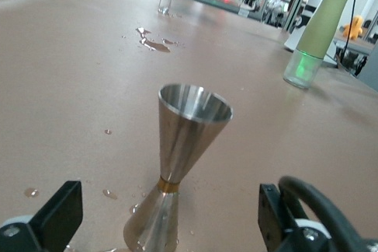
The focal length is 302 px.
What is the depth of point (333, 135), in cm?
52.4
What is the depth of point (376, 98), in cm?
89.7
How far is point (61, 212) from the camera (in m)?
0.128
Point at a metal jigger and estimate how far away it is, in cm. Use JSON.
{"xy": [179, 170], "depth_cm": 18.7}
